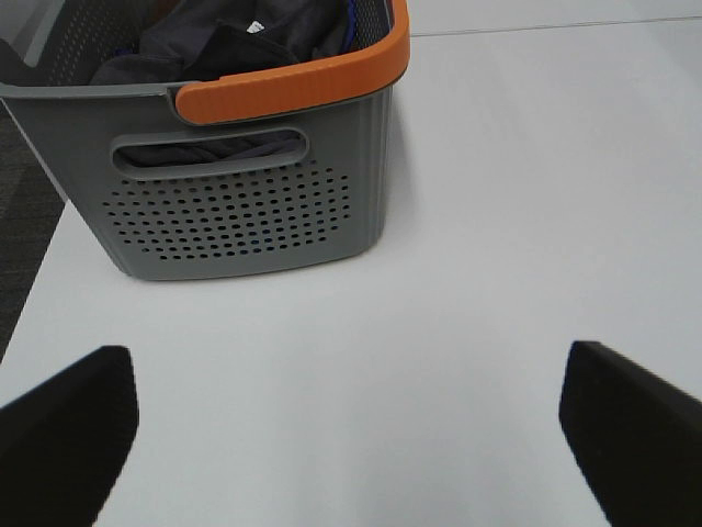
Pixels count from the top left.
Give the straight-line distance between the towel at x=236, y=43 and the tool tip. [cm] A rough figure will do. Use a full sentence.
The distance separating the towel at x=236, y=43 from the fingertips is 45 cm.
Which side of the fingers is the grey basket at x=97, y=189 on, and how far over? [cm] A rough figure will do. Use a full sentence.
The off-center distance of the grey basket at x=97, y=189 from the gripper centerline is 16 cm left.
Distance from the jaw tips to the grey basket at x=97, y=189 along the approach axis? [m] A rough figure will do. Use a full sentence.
Ignoring sideways offset, the grey basket at x=97, y=189 is ahead of the fingertips along the tool axis by 0.25 m.
